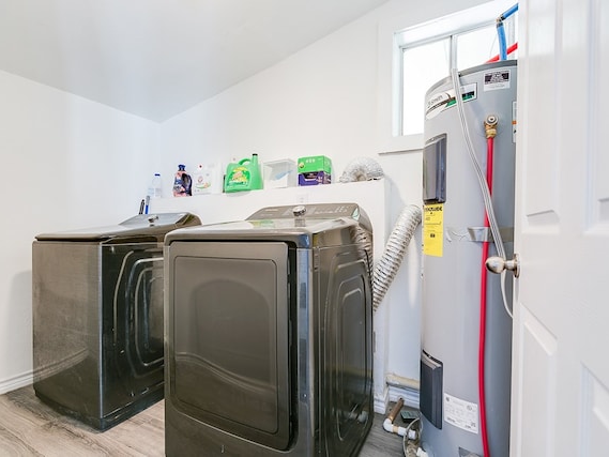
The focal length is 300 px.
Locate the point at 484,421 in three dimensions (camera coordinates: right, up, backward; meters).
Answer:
(0.64, -0.69, -1.06)

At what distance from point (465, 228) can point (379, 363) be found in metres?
0.97

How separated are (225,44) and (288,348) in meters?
2.04

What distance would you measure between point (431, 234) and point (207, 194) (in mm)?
1846

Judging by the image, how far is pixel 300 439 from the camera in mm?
965

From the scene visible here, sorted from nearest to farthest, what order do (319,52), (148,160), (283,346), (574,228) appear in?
1. (574,228)
2. (283,346)
3. (319,52)
4. (148,160)

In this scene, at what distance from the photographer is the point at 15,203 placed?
198 centimetres

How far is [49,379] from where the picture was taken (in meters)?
1.71

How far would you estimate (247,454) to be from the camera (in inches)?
41.5

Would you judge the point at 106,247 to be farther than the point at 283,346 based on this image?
Yes

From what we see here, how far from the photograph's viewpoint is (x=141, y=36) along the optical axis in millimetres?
1904

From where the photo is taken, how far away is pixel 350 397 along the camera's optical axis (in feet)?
4.13

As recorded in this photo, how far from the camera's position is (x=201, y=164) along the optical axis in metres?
2.68

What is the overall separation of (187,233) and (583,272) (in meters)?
1.20

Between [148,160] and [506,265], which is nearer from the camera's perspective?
[506,265]

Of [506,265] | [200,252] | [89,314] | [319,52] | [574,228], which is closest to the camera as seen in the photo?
[574,228]

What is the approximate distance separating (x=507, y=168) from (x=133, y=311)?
6.30 ft

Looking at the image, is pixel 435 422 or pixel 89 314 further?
pixel 89 314

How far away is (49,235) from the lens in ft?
5.65

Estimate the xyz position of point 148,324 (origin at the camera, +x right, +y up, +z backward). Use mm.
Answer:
(-923, -569, -1748)

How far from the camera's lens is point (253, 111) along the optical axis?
2.43 metres

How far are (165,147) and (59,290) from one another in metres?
1.70

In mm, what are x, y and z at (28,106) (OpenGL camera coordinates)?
(-1904, 841, -2045)
